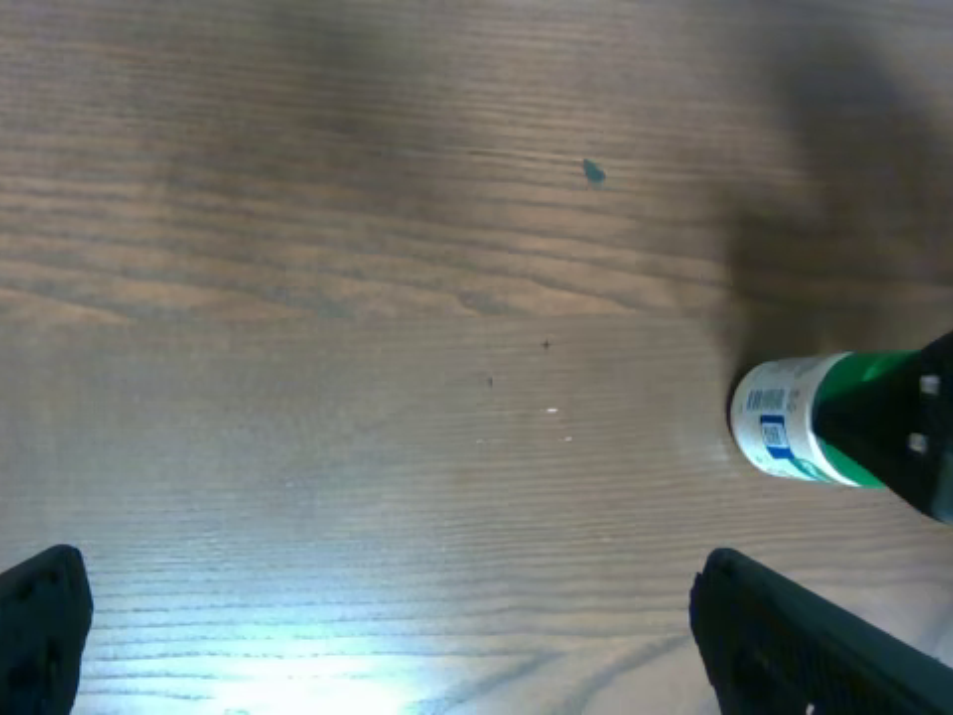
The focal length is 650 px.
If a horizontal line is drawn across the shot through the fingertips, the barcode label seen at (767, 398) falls above it.
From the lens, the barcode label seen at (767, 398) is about 13.4 in away.
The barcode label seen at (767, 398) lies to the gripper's right.
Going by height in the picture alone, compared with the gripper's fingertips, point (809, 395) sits higher.
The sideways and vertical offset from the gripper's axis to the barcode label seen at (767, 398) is 8.0 in right and 3.8 in down.
